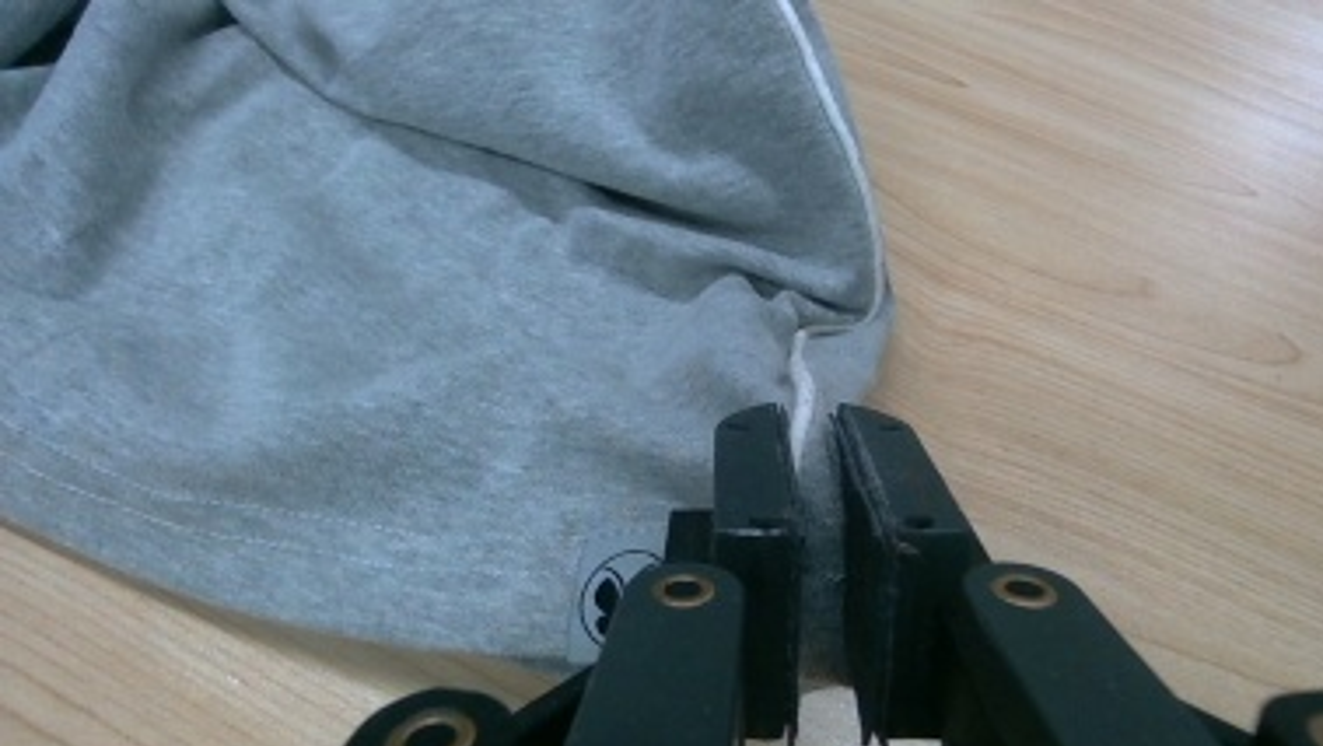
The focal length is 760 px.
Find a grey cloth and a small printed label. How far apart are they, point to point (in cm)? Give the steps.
Grey cloth: at (428, 246), depth ≈ 18.6 cm
Small printed label: at (624, 551), depth ≈ 12.0 cm
Difference across the image ≈ 8.6 cm
Depth difference = 18.6 - 12.0 = 6.6 cm
Distance = √(difference across the image² + depth difference²) = √(8.6² + 6.6²) = 10.8 cm
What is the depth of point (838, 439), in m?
0.112
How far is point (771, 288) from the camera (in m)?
0.181
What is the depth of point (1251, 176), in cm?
24.5
